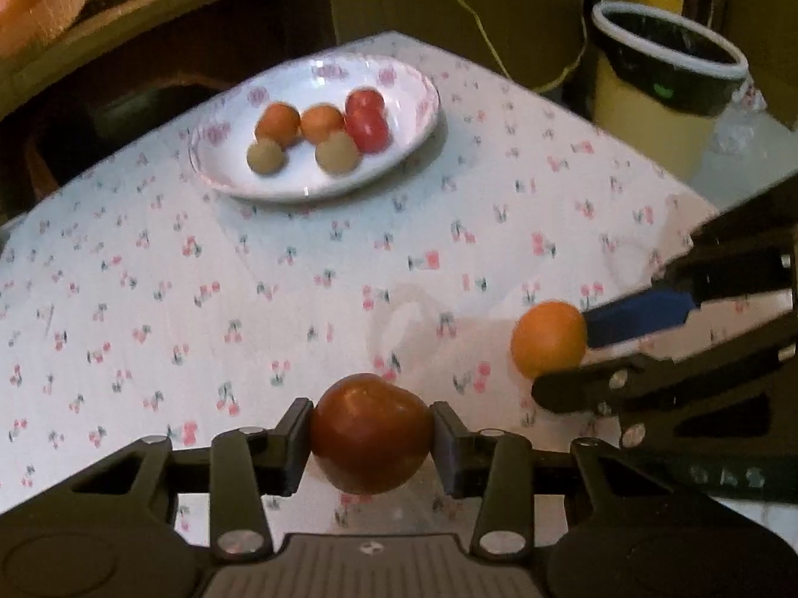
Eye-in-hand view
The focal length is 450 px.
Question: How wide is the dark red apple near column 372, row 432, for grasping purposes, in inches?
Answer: 1.5 in

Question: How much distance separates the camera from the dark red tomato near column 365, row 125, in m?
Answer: 0.280 m

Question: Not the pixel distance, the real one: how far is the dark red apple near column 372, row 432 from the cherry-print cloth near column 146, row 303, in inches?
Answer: 7.6 in

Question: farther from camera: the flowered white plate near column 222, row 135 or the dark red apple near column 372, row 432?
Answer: The flowered white plate

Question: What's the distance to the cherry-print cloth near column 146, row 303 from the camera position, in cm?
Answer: 25.3 cm

